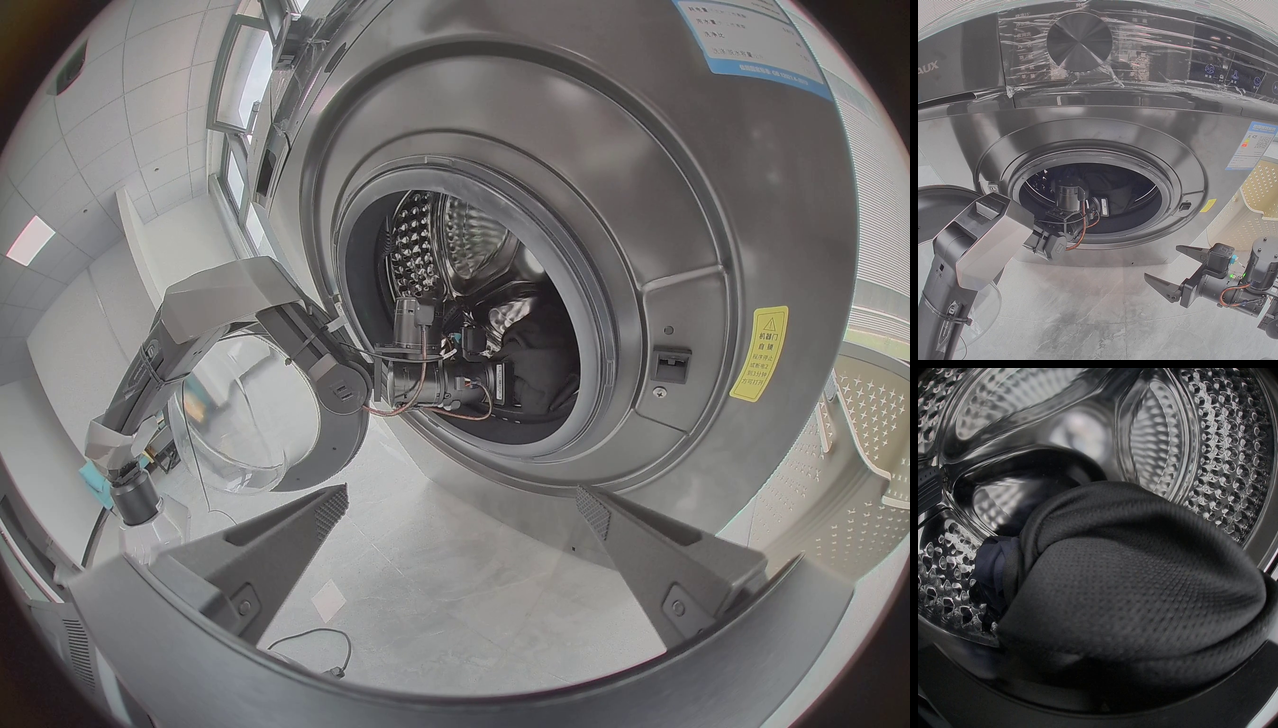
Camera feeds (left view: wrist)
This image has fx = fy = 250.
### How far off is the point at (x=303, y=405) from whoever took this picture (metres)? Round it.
0.35 metres.

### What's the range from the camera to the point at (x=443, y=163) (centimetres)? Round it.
12 centimetres.

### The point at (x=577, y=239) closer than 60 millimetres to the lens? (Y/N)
N.

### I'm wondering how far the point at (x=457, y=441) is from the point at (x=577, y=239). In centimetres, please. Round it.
32 centimetres.

